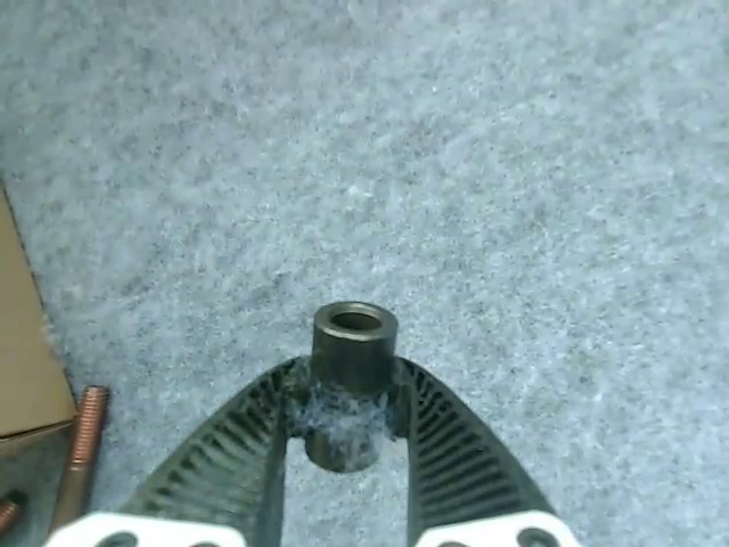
the camera and the surface at column 224, row 91 less than 20 inches apart?
Yes
Would you say the surface at column 220, row 139 sits under 4 inches away from the camera?
No
Find the distance between the surface at column 450, row 241 and the surface at column 163, row 155.
4.7 inches
How far off is the surface at column 450, row 241 from whoever took this picture?
7.1 inches
Which is nearest the camera out of the surface at column 163, row 155 and the surface at column 458, row 313?
The surface at column 458, row 313
